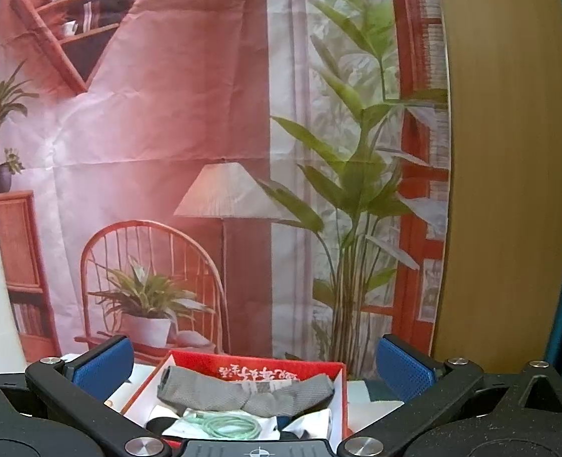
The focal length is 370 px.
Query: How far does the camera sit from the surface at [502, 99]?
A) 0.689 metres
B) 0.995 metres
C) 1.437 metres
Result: A) 0.689 metres
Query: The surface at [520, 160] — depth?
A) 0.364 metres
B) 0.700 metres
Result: B) 0.700 metres
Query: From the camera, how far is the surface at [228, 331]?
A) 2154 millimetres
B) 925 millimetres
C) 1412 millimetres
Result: B) 925 millimetres
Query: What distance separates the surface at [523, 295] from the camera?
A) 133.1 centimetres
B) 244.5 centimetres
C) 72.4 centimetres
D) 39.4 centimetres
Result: C) 72.4 centimetres
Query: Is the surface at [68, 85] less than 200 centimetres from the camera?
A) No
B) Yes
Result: B) Yes
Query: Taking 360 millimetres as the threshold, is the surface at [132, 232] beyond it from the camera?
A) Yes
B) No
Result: A) Yes
